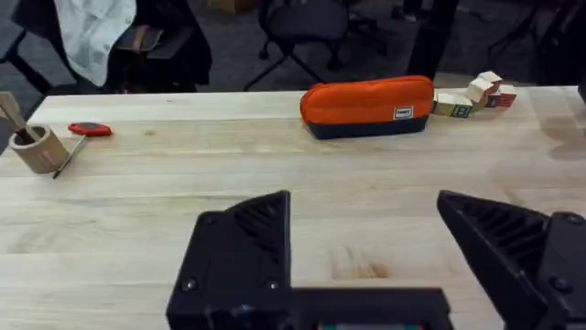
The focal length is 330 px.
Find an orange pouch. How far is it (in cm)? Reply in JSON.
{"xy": [381, 106], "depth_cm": 56.4}
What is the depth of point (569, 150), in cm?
55.9
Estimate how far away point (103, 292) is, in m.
0.419
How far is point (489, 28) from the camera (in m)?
2.454
